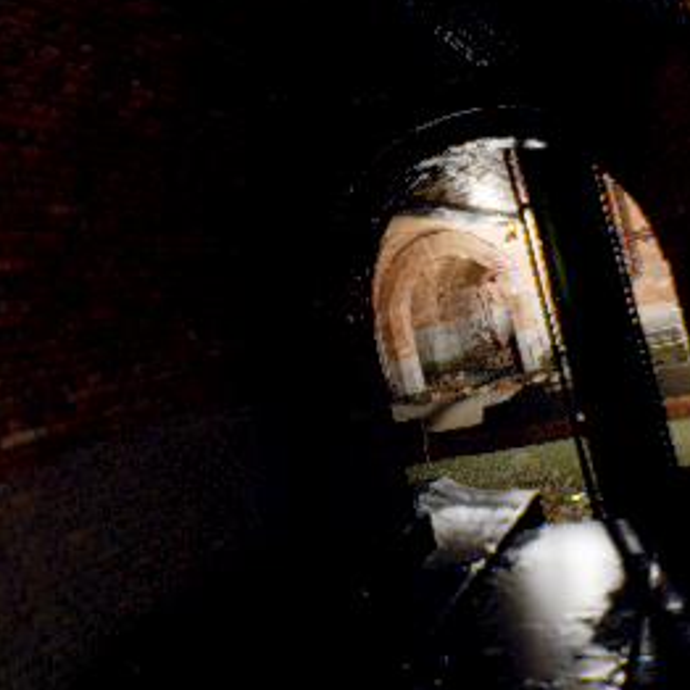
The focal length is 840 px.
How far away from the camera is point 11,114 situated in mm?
4840

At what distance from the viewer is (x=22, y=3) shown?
168 inches

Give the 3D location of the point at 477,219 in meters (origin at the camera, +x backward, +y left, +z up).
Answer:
(-18.56, -3.01, 2.86)

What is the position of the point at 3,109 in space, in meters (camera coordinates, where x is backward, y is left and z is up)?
(-4.77, 1.93, 1.36)

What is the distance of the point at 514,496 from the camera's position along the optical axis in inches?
436

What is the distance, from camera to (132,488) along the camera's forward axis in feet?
21.0

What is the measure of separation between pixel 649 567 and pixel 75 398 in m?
4.95

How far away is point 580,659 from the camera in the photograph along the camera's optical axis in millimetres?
6254

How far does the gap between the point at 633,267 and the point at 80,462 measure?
1838 cm

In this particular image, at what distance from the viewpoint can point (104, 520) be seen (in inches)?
240

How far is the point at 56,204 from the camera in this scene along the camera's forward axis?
557 cm

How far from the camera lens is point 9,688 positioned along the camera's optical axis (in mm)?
5160

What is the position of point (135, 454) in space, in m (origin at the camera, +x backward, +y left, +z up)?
(-6.49, 1.56, -0.79)

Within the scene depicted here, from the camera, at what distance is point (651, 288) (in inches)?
848
